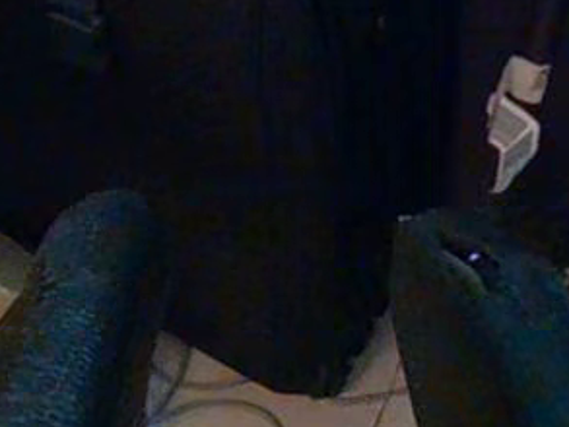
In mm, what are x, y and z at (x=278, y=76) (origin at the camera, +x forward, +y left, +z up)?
(551, 5, 95)

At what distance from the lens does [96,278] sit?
0.073 m

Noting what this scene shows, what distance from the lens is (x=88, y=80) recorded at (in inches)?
25.40

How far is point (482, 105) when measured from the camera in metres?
0.770

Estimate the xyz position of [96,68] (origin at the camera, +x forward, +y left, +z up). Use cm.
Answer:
(60.8, 14.9, 11.3)

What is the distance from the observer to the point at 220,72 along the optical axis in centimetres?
56.7

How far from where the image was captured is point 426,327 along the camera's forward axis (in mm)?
91

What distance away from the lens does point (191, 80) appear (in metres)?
0.586

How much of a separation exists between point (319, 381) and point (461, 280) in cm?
80.2

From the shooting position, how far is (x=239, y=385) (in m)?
0.919

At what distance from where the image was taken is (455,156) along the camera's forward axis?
0.834m

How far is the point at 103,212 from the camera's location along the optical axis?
0.086 m

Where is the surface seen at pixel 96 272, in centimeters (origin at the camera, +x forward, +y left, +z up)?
(7.4, 1.8, -0.6)
